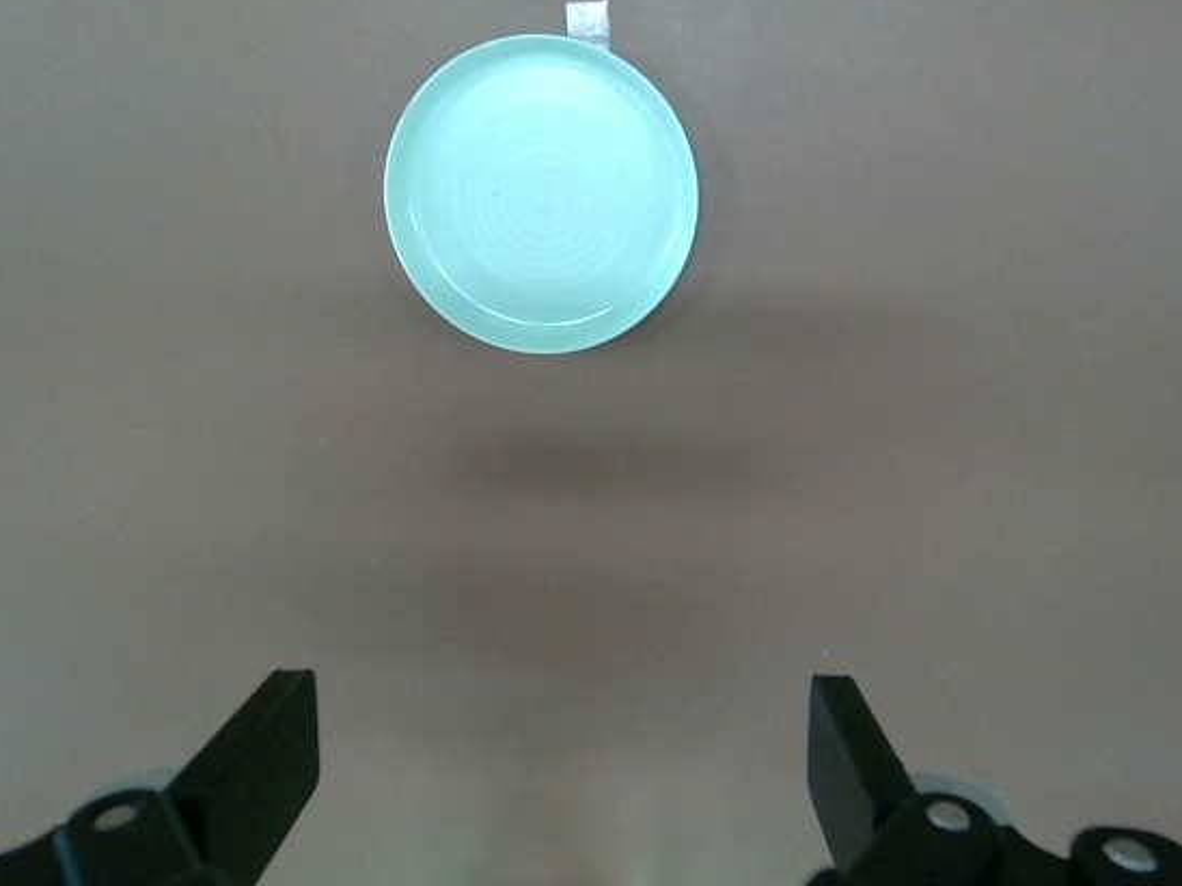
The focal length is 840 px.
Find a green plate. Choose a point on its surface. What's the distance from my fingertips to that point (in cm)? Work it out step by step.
Where the fingertips would meet: at (566, 693), depth ~ 16.4 cm
Green plate: at (538, 175), depth ~ 50.1 cm
Forward = object depth - fingertip depth = 50.1 - 16.4 = 33.7 cm
Right of the fingertips ~ -3.8 cm
Down from the fingertips ~ -18.3 cm
Straight-line distance = sqrt(forward**2 + right**2 + down**2) = sqrt(33.7**2 + (-3.8)**2 + (-18.3)**2) = 38.5 cm
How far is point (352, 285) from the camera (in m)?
0.524
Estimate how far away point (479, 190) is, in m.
0.504
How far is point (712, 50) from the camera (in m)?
0.482
